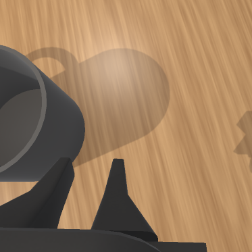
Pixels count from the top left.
Which is farther out, pixel (x=217, y=243) or the mug at (x=2, y=117)? mug at (x=2, y=117)
Is pixel (x=172, y=80) at less than 20 centimeters from the camera? Answer yes or no. no
Judging from the image, how far is the mug at (x=2, y=117) from pixel (x=172, y=80) (cm)? Leave out the unit. 16.8
Next, the distance between pixel (x=139, y=117) and pixel (x=132, y=71). Use cm. Leave out the unit. 4.9
Please tell me the depth of pixel (x=139, y=117) as seen from the camera. Use cm. Leave out the unit. 24.1
How far away does pixel (x=67, y=201) sit from the point where this was shot (cm)? Leave out the unit. 23.4
Say whether pixel (x=132, y=71) sits closer to the lens than pixel (x=175, y=220) does. Answer yes or no. no
